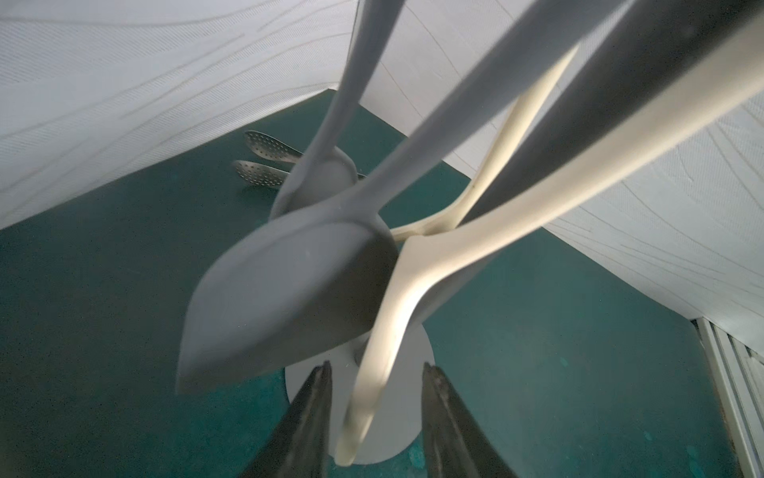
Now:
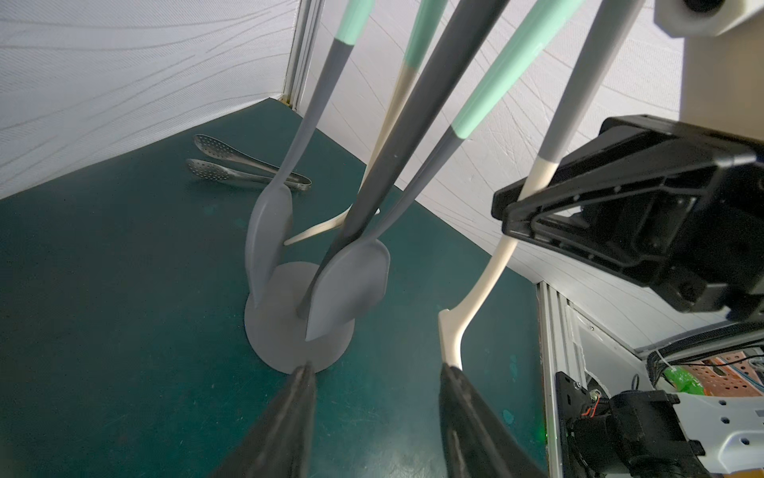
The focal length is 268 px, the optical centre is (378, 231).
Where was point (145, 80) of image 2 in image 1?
[189, 66]
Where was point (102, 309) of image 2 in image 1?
[122, 364]
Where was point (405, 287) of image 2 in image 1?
[512, 328]
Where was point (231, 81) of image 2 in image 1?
[288, 67]
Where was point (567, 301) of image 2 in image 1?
[748, 351]
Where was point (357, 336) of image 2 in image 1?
hidden
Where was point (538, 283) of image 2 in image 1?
[696, 320]
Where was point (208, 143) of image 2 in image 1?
[260, 142]
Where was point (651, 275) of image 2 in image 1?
moved
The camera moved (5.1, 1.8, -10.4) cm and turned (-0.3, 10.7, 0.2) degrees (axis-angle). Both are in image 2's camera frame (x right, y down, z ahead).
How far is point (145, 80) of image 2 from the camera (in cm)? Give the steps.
Match in image 1: (189, 66)
Lens distortion: small, but non-square pixels can throw off triangulation
Depth ≈ 34.1 cm
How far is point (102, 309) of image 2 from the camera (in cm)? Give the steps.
Match in image 1: (122, 364)
Lens distortion: small, but non-square pixels can throw off triangulation
Depth ≈ 25.9 cm
